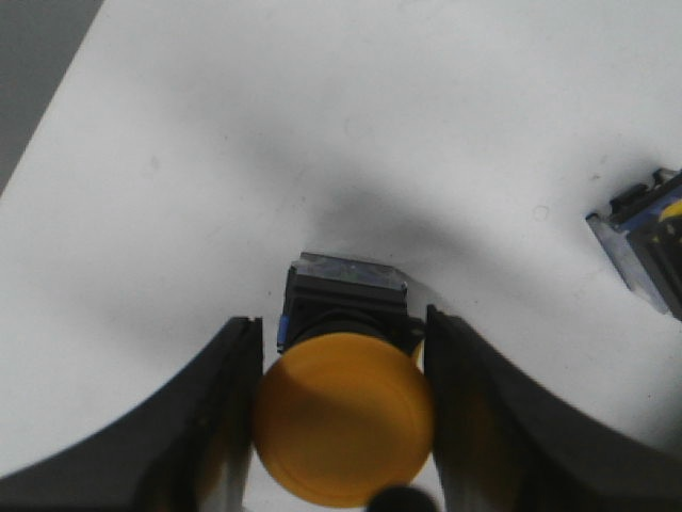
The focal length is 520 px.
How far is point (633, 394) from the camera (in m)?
0.194
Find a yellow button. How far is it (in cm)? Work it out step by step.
Location: (344, 408)
Opposite edges: (254, 419), (433, 419)
Size in pixels = 433 - 254 = 179 px
Physical size ~ 3.7 cm
Depth = focal length * physical size / size in pixels = 520 * 3.7 / 179 = 10.7 cm
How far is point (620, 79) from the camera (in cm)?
16.8
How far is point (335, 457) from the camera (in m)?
0.107
